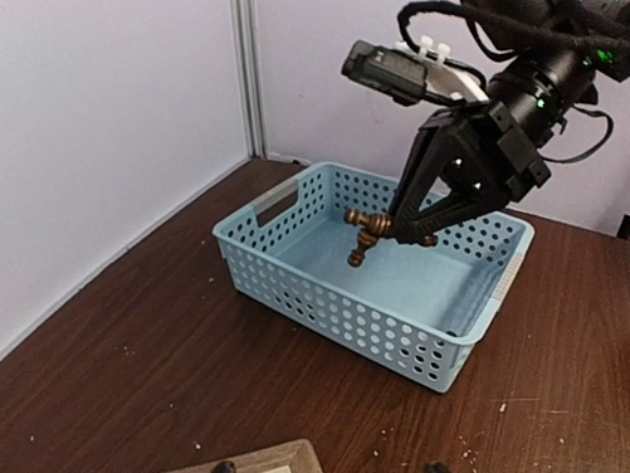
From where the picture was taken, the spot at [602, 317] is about 41.1 centimetres away.
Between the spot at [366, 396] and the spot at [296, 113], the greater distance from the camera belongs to the spot at [296, 113].
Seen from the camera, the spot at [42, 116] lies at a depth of 43.8 centimetres.
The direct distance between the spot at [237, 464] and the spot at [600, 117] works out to 64.6 centimetres.
